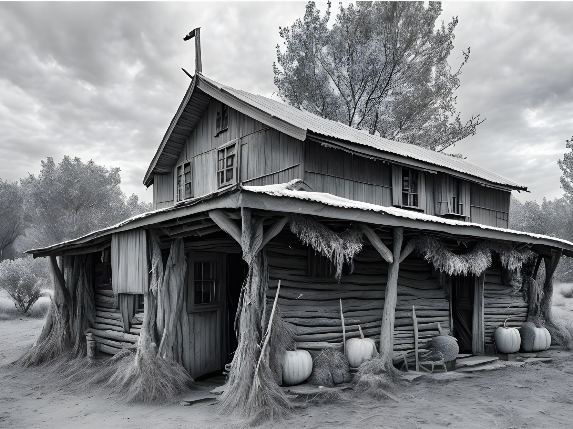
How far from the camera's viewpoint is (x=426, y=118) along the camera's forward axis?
23991 mm

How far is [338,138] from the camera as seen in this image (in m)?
10.1

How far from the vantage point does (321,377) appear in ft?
21.5

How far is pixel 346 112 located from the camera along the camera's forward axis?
24.2 meters

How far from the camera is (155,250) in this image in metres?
7.53

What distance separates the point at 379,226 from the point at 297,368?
291 centimetres

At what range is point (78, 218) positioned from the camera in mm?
27509

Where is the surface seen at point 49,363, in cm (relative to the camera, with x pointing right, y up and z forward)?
(-518, -326, 936)

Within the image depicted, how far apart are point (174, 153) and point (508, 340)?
11.3 meters

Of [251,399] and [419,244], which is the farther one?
[419,244]

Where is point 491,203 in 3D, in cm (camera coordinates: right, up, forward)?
(777, 41, 1629)

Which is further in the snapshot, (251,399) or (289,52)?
(289,52)

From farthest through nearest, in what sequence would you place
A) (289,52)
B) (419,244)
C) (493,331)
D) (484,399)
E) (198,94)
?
1. (289,52)
2. (198,94)
3. (493,331)
4. (419,244)
5. (484,399)

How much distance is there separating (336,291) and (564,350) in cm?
675

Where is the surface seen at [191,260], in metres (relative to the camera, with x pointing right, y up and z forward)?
(-1.76, -0.84, 7.88)

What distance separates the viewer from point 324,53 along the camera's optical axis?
23396 millimetres

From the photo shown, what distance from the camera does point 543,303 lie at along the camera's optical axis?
11.1 metres

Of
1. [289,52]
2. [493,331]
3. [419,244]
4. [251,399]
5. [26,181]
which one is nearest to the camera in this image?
[251,399]

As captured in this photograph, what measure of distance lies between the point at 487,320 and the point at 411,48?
55.6 feet

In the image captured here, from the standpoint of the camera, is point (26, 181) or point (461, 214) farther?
point (26, 181)

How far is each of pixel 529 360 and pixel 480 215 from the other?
7276mm

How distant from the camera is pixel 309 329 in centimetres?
704

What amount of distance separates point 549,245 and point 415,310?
4.29 metres
